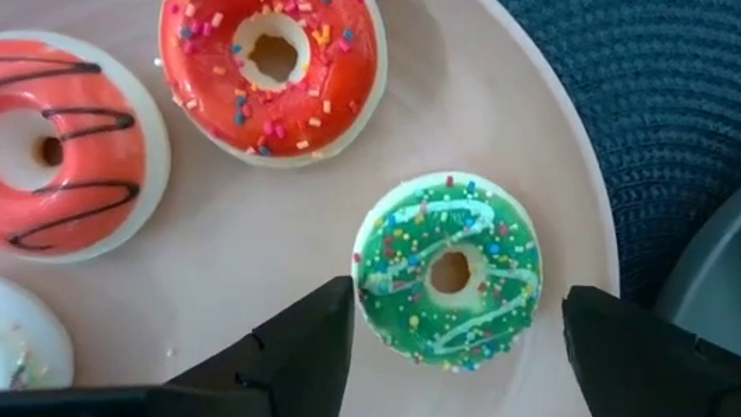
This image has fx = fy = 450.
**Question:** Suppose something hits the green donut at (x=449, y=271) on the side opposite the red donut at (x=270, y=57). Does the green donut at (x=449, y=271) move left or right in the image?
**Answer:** left

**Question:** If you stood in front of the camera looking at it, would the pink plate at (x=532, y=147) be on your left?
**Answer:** yes

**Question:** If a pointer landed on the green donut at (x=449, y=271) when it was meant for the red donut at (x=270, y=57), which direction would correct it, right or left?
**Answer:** left

